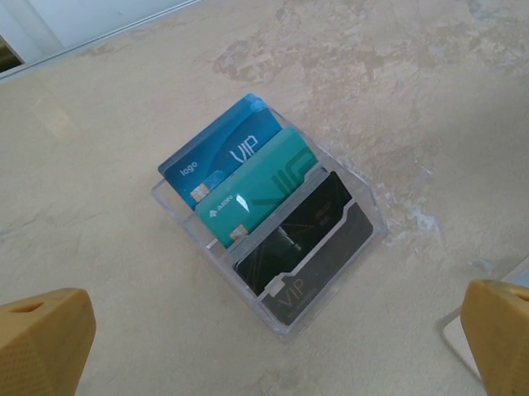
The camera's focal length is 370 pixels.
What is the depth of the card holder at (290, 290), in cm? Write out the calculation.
Real size ~ 10.3 cm
Opposite edges: (216, 268), (337, 160)
Size in pixels = sqrt((337 - 216)**2 + (268 - 160)**2) = 162 px
Distance = focal length * real size / size in pixels = 370 * 10.3 / 162 = 23.5 cm
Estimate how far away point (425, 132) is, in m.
0.309
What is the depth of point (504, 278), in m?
0.232
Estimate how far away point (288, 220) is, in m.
0.228
